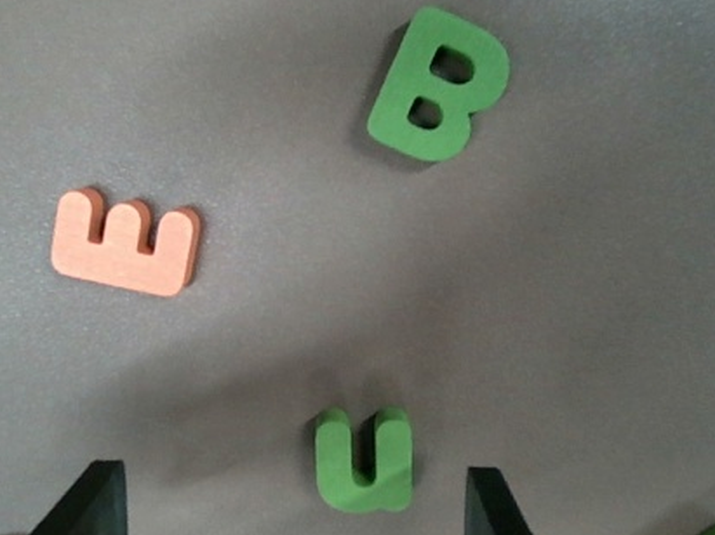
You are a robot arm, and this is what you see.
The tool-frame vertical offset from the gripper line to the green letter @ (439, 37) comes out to 0.110 metres up.
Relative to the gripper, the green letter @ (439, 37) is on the right.
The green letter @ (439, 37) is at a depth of 0.146 metres.
